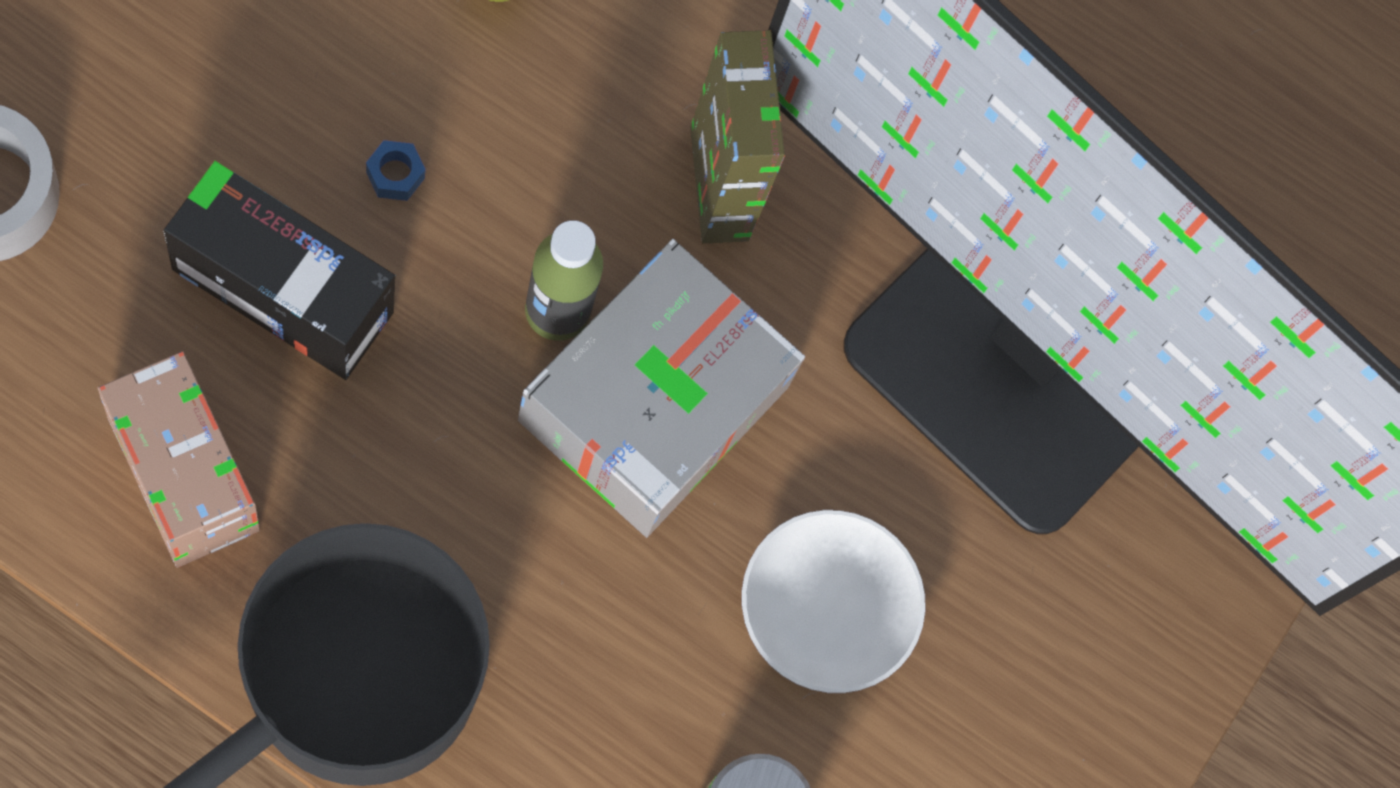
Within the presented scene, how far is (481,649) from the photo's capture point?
1.843 metres

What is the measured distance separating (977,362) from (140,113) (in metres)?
0.656

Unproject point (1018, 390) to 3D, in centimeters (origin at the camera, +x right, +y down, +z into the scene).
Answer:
(24.0, -0.3, 200.1)

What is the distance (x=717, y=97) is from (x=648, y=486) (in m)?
0.283

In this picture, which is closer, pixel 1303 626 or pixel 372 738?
pixel 372 738

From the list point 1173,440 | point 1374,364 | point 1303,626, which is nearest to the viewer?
point 1374,364

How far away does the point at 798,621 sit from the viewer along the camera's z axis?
1936 mm

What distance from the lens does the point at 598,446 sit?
187.3cm

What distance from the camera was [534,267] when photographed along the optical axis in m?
1.879

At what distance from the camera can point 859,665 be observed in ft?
6.314

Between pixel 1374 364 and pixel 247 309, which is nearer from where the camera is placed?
pixel 1374 364

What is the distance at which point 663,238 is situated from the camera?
2.011 meters

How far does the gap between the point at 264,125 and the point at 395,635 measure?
403 mm

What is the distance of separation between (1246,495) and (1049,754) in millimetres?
245

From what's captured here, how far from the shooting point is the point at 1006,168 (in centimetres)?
176.0

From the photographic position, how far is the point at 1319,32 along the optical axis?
2.128 meters

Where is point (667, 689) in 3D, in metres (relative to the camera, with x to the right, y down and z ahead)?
(-0.023, 0.213, 1.915)
